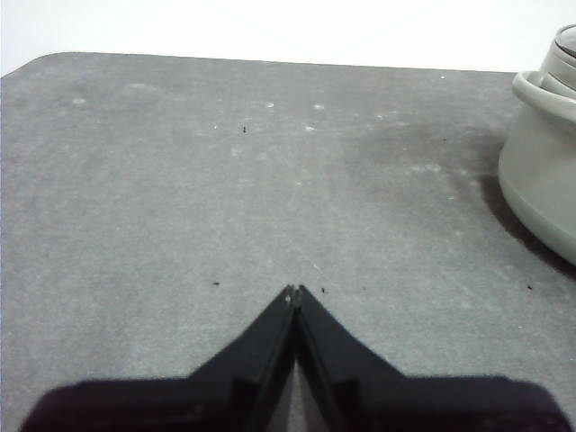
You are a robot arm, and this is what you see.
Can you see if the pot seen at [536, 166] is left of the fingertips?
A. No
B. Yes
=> A
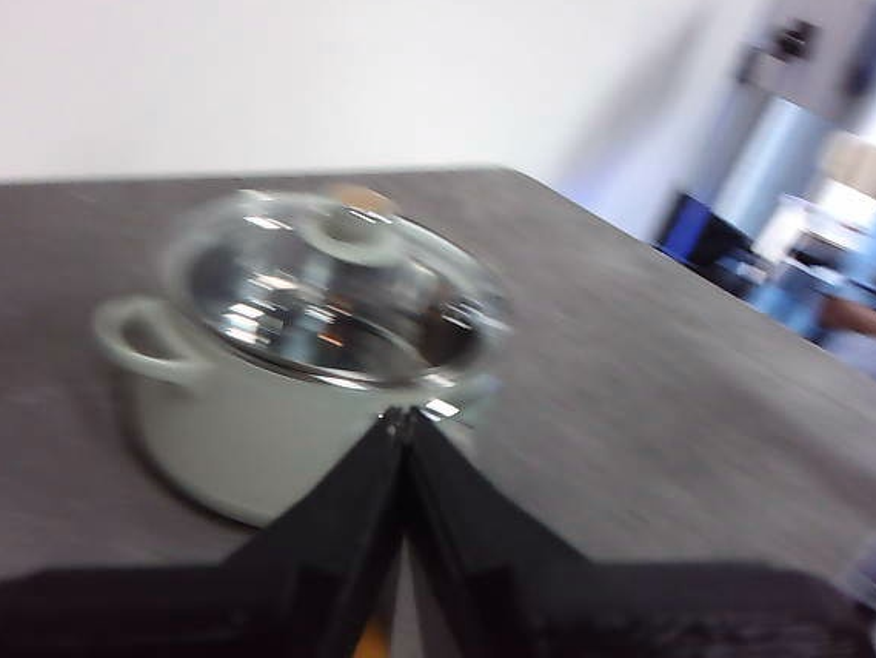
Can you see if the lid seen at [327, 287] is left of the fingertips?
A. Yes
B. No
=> A
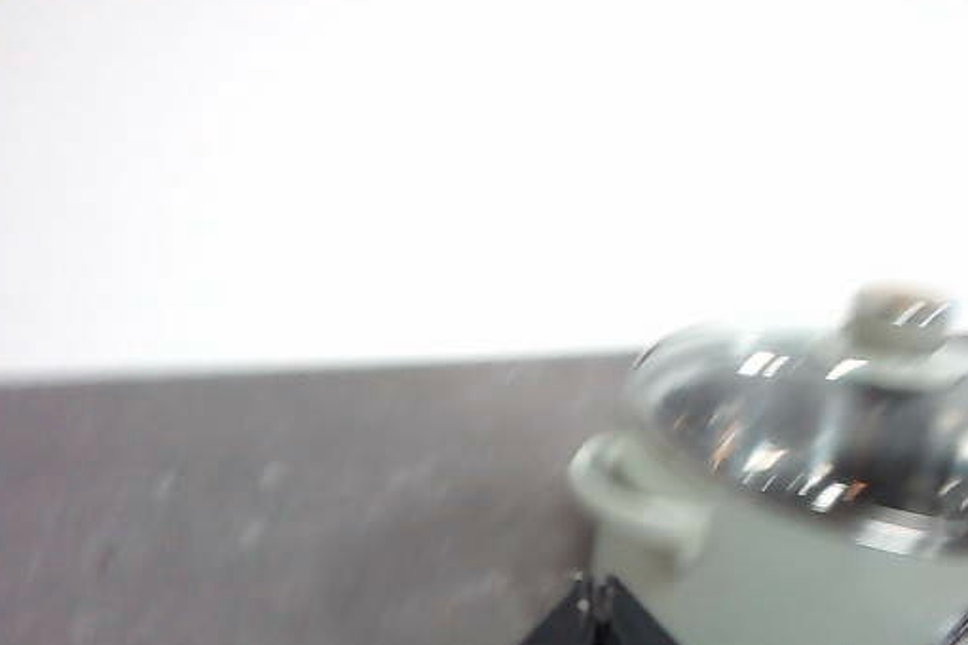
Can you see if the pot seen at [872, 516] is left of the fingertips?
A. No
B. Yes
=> A
